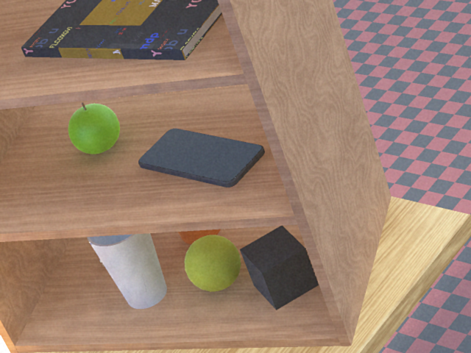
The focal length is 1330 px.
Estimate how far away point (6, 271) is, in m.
1.613
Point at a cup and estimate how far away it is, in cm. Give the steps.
Location: (132, 267)
Opposite edges: (111, 277), (155, 249)
Size in the image = sqrt((155 - 111)^2 + (277 - 249)^2) = 52 px
Real size: about 6.1 cm
Distance = focal length * real size / size in the image = 1330 * 6.1 / 52 = 156.0 cm
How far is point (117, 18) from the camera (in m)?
1.400
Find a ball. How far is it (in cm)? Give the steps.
Location: (213, 262)
Opposite edges: (192, 283), (232, 243)
Size in the image = sqrt((232 - 192)^2 + (283 - 243)^2) = 57 px
Real size: about 6.5 cm
Distance = focal length * real size / size in the image = 1330 * 6.5 / 57 = 151.7 cm
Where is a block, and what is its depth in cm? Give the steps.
Location: (279, 267)
Opposite edges: (262, 236), (297, 297)
Size in the image = sqrt((297 - 262)^2 + (297 - 236)^2) = 70 px
Real size: about 8.1 cm
Distance = focal length * real size / size in the image = 1330 * 8.1 / 70 = 153.9 cm
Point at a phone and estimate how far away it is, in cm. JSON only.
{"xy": [202, 157], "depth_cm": 147.9}
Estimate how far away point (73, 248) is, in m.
1.742
